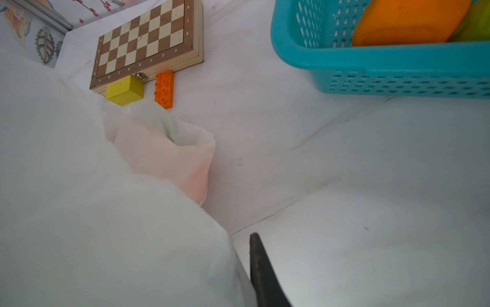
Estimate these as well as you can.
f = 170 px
Q1. If this photo were flipped left-to-right, on which side would the chessboard at (155, 44) appear, right or left?
A1. right

Q2. Tapping the orange block at (164, 85) on its right edge sends it which way, toward the centre or away from the centre of the image?
A2. away from the centre

